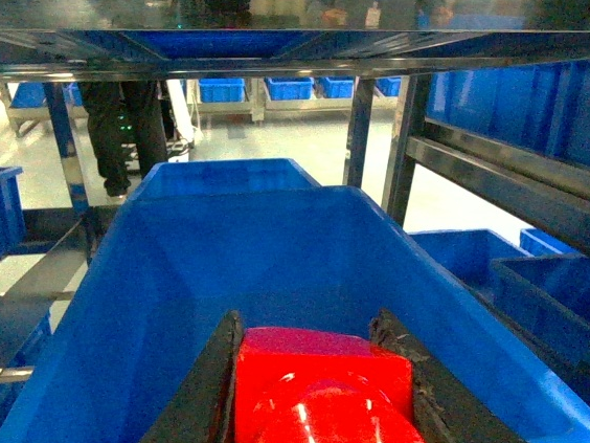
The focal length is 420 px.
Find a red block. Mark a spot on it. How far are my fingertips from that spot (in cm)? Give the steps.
Where the fingertips would meet: at (305, 322), depth ≈ 10.1 cm
Red block: at (325, 399), depth ≈ 6.6 cm
Ahead = object depth - fingertip depth = 6.6 - 10.1 = -3.5 cm
Right of the fingertips ≈ 0.0 cm
Down from the fingertips ≈ 0.4 cm
Distance = √(ahead² + right² + down²) = √((-3.5)² + 0.0² + 0.4²) = 3.5 cm
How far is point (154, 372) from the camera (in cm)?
49.2
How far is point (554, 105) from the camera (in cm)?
60.3
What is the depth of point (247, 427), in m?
0.072
